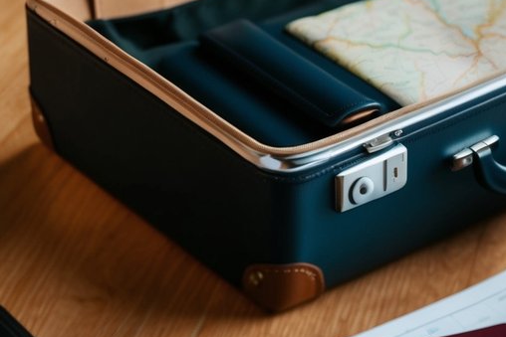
Can u tell how long the metal latch at pixel (371, 179) is
5 centimeters
How far is it from the metal latch at pixel (371, 179) over to the leather corner protector at pixel (282, 285)?
9 centimeters
